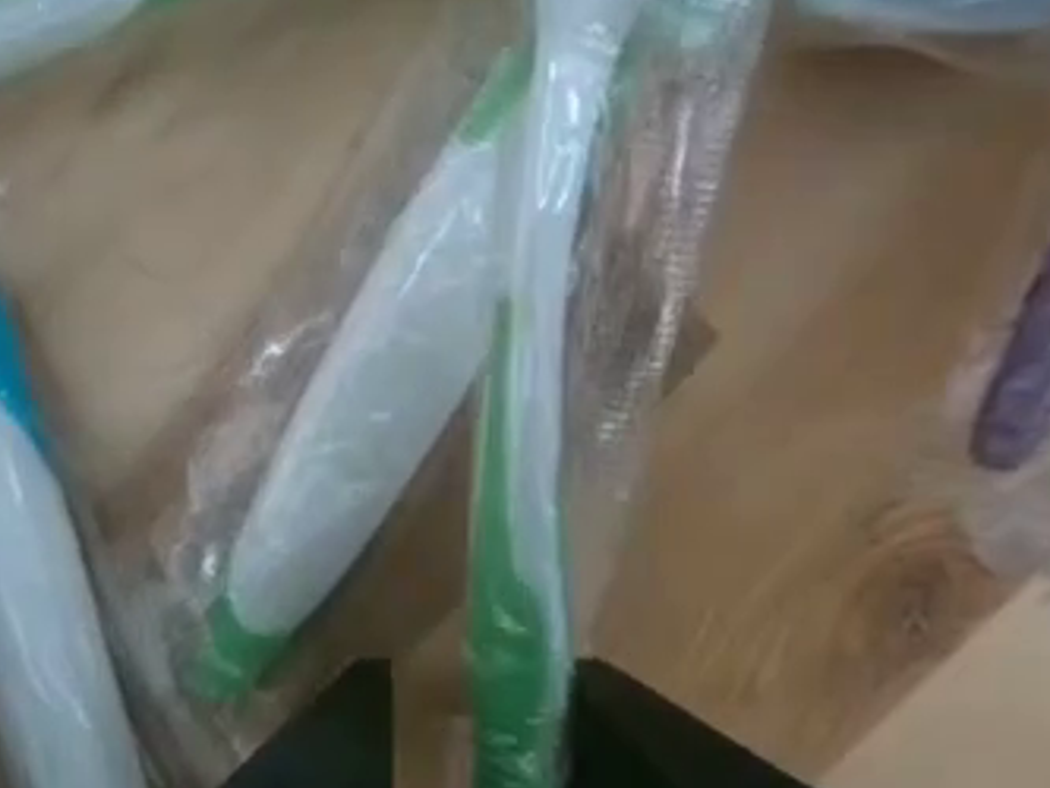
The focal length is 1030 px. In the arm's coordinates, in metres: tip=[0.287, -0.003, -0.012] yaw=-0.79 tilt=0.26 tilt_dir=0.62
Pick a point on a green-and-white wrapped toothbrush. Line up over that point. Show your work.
Green-and-white wrapped toothbrush: at (512, 483)
Going straight down, the gripper lands at: (492, 701)
Error right in the image ≈ 0.001 m
Error up in the image ≈ 0.023 m
Image right, in the arm's axes = (cos(yaw), sin(yaw)) = (cos(-0.79), sin(-0.79)) = (0.704, -0.710)
Image up, in the arm's axes = (-sin(yaw), cos(yaw)) = (0.710, 0.704)
Move = error right × image right + error up × image up = 0.001 × (0.704, -0.710) + 0.023 × (0.710, 0.704) = (0.017, 0.015) m
Goal = tip + move = (0.287, -0.003) + (0.017, 0.015) = (0.304, 0.012) m
Distance to move = √(0.017² + 0.015²) = 0.023 m
Already lined up (within 0.02 m)? 0.023 ≥ 0.02, so no
